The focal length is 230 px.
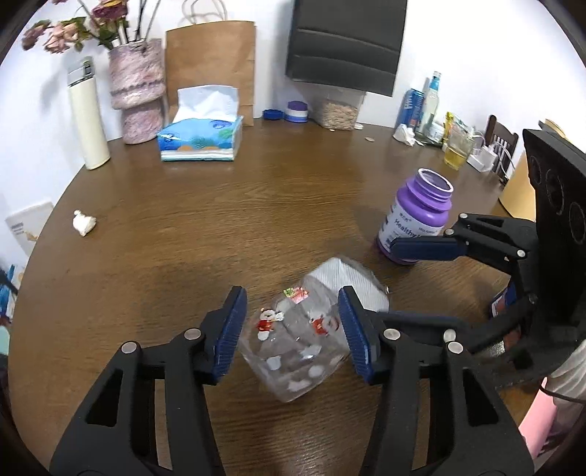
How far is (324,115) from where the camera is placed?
0.515 meters

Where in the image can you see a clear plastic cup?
(304, 330)

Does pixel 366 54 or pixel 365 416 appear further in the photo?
pixel 366 54

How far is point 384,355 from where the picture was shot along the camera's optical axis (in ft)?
0.230

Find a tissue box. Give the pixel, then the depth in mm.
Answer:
[200,137], 313 mm

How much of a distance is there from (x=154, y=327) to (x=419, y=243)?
8.88 inches

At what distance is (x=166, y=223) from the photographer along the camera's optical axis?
0.242m

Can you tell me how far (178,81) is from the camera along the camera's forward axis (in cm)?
37.7

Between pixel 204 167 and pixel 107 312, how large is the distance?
0.855 feet

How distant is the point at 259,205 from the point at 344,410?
242 millimetres

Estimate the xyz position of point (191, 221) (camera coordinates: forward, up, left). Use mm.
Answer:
(249, 14, 117)

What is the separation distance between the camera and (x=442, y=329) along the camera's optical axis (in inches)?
3.56

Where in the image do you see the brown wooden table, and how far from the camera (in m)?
(220, 220), 0.256 m

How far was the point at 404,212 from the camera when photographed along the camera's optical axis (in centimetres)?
20.2

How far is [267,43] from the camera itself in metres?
0.405

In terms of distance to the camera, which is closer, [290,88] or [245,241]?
[245,241]

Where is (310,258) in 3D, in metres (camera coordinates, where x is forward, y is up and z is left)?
(0.232, -0.026, -0.020)

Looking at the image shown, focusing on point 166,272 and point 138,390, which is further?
point 166,272

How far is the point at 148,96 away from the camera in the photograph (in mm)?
334

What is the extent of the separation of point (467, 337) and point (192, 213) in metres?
0.286

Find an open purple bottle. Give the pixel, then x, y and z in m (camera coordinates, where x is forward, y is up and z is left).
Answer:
(418, 220), at (0.192, 0.012, -0.122)

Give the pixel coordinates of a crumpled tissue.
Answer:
(84, 222)
